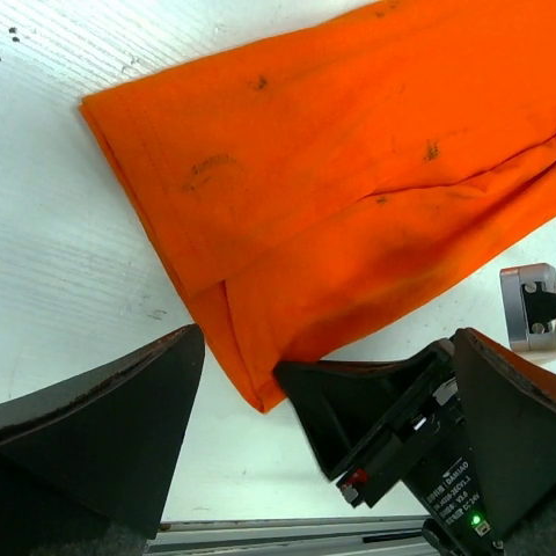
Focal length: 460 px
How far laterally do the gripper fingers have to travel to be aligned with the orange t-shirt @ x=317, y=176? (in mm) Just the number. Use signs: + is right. -13
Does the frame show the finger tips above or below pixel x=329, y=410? above
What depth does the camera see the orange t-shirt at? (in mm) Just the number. 261
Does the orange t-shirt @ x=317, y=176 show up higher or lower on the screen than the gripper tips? higher
